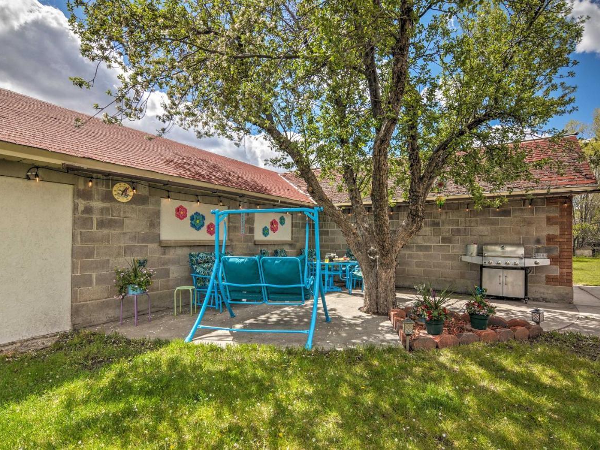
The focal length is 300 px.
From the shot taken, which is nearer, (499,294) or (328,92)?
(328,92)

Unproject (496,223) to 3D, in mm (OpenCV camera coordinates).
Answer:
(5064, -30, 7609)

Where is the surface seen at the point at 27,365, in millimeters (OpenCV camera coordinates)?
(-3176, 1646, 3537)

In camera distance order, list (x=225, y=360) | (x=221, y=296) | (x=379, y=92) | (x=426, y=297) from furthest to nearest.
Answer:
(x=221, y=296)
(x=379, y=92)
(x=426, y=297)
(x=225, y=360)

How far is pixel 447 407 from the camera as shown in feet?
8.46

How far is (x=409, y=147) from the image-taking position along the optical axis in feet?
17.7

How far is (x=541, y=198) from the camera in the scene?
703 centimetres

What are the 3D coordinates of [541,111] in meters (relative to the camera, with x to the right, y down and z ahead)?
(4.00, -1.88, 4.87)

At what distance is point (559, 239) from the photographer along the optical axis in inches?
269

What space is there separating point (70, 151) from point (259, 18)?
11.5 feet

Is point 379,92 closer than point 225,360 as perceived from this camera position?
No

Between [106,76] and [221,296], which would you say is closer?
[106,76]

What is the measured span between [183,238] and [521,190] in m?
7.91

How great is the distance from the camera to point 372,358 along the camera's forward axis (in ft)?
11.9

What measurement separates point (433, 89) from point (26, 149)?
6.59m

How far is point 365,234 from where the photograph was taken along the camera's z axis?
19.5 ft

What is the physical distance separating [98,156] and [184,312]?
3282mm

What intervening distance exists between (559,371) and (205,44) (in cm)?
667

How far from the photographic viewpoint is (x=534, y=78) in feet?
17.1

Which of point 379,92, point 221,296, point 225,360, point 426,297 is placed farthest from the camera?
point 221,296

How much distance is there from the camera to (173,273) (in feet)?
21.4

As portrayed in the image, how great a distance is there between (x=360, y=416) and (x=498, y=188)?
546cm

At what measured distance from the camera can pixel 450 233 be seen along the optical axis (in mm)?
8194
